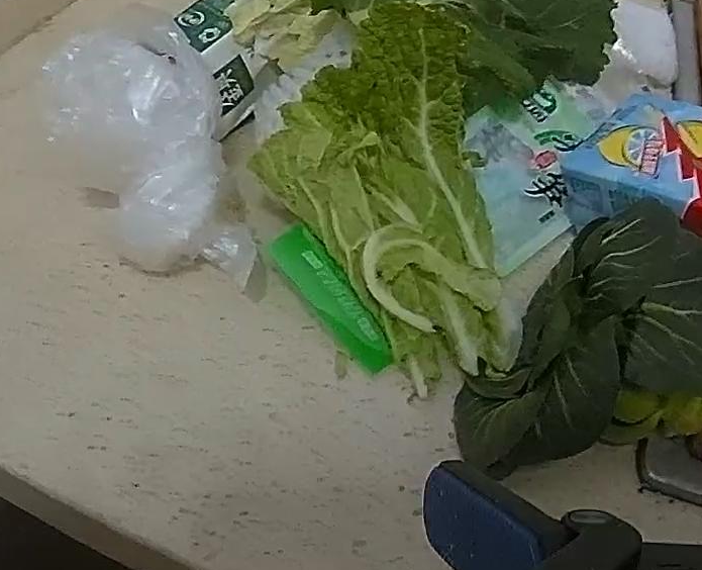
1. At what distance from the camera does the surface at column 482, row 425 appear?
0.238 m
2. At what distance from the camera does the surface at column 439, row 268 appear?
0.279 m
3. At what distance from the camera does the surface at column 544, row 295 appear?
0.244 m
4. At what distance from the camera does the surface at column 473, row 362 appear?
0.266 m
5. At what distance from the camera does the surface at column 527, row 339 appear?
0.246 m
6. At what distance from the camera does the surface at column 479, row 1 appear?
0.341 m
